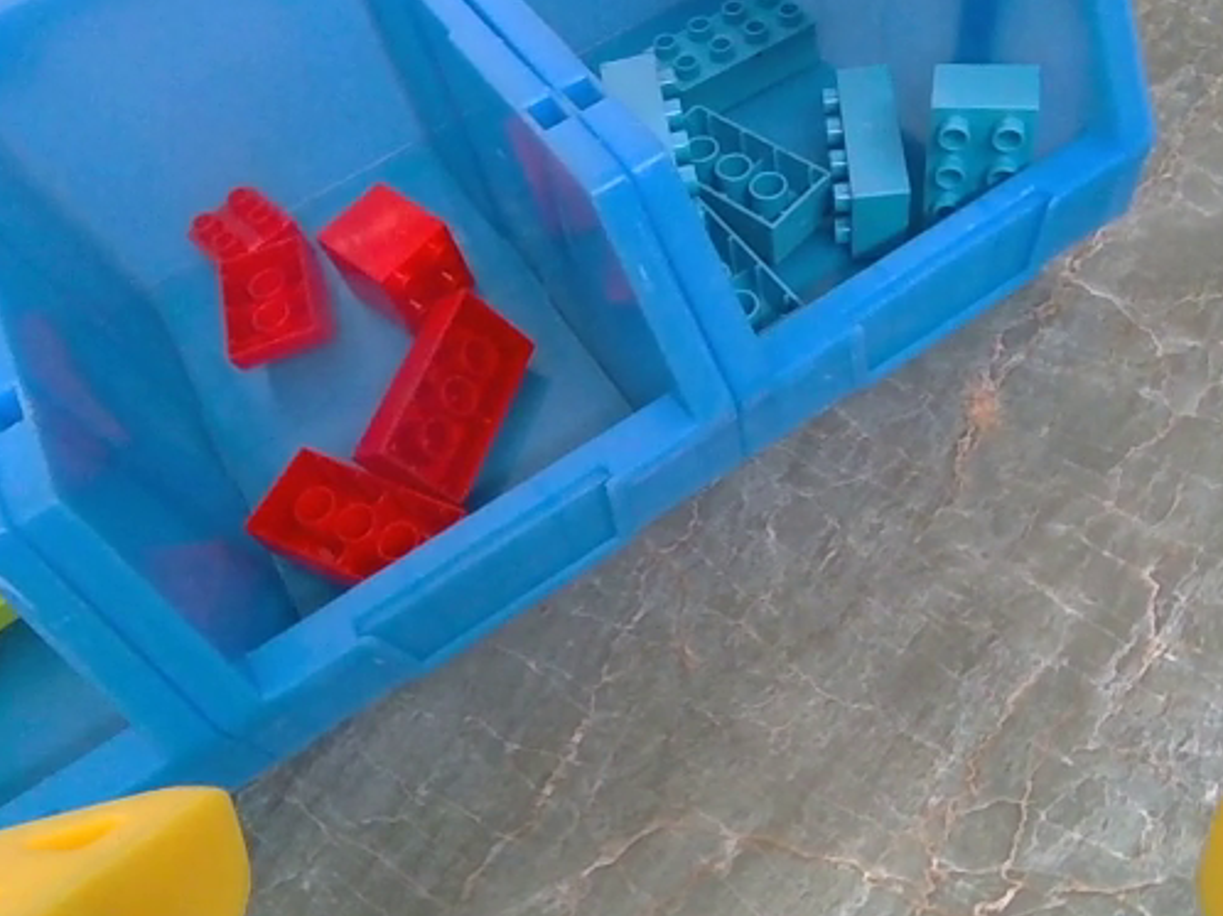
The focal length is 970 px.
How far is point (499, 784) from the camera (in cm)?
27.3
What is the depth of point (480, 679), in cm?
28.9
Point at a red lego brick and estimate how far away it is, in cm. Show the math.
Position in the image: (455, 389)
Edges: (401, 370), (500, 423)
Apparent span = sqrt((500 - 401)^2 + (423 - 370)^2) = 112 px
True span: about 3.5 cm
Distance = focal length * true span / apparent span = 970 * 3.5 / 112 = 30.3 cm
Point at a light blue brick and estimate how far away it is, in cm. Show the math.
Position in the image: (870, 168)
Edges: (832, 165), (905, 158)
Apparent span = sqrt((905 - 832)^2 + (165 - 158)^2) = 73 px
True span: about 2.5 cm
Distance = focal length * true span / apparent span = 970 * 2.5 / 73 = 33.2 cm
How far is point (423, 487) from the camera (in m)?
0.297
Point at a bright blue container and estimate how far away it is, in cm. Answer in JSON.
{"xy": [268, 45], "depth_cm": 34.3}
